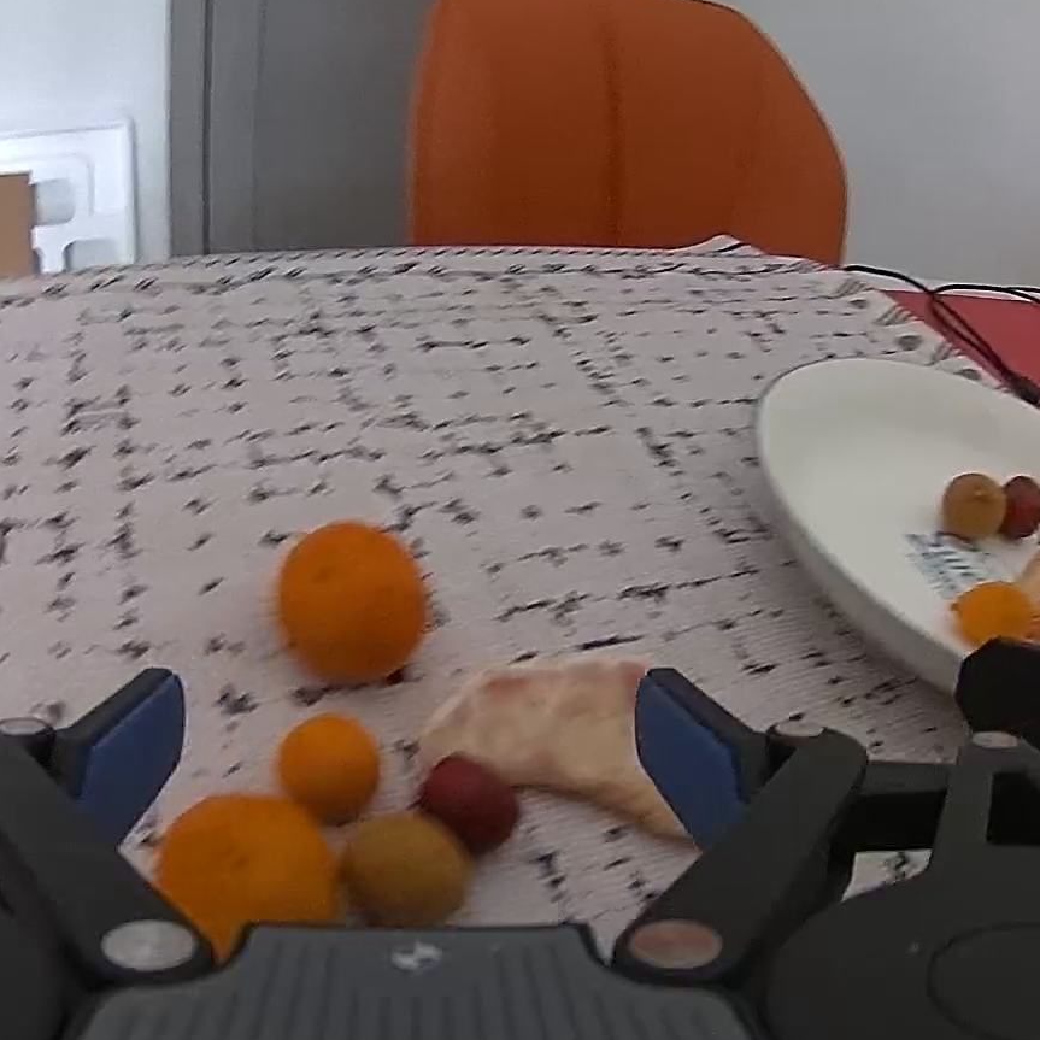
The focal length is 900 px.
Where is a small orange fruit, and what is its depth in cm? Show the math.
Location: (329, 767)
Edge pixels: (289, 732), (370, 799)
Span in pixels = √((370 - 289)² + (799 - 732)²) = 105 px
Real span ≈ 2.4 cm
Depth = focal length × real span / span in pixels = 900 × 2.4 / 105 = 20.6 cm
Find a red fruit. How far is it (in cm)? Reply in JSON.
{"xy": [469, 800], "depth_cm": 18.9}
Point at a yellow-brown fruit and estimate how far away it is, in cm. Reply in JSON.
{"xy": [405, 868], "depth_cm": 17.5}
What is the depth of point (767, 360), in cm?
42.0
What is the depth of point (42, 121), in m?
1.442
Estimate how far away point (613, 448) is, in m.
0.339
